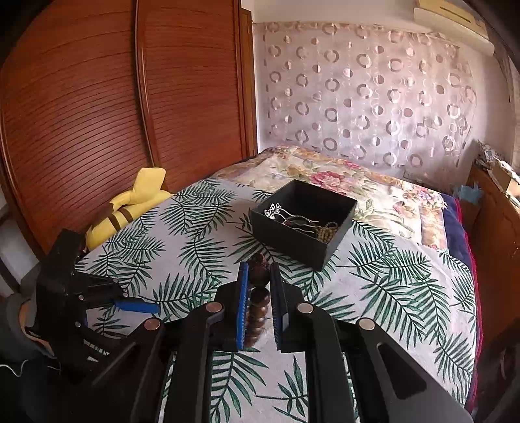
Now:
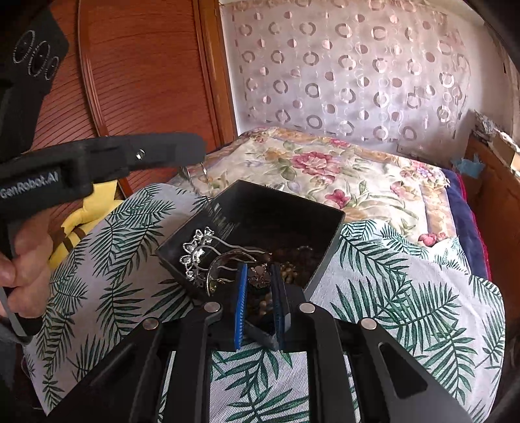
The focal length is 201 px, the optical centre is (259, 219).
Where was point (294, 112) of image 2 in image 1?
[312, 133]
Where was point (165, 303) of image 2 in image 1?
[245, 248]
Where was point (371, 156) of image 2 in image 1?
[379, 179]
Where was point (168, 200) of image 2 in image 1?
[230, 190]
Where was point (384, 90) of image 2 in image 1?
[396, 119]
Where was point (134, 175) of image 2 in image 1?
[169, 173]
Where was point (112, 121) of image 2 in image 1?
[159, 121]
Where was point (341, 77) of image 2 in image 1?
[358, 105]
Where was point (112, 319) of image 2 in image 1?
[197, 261]
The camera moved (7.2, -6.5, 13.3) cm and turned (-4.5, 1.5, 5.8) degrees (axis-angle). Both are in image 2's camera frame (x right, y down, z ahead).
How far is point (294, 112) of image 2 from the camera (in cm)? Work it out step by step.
In image 1: (312, 133)
Lens distortion: too large to triangulate
Estimated depth ≈ 176.8 cm
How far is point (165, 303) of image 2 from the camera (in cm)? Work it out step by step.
In image 1: (245, 248)
Lens distortion: too large to triangulate
Estimated depth ≈ 18.3 cm
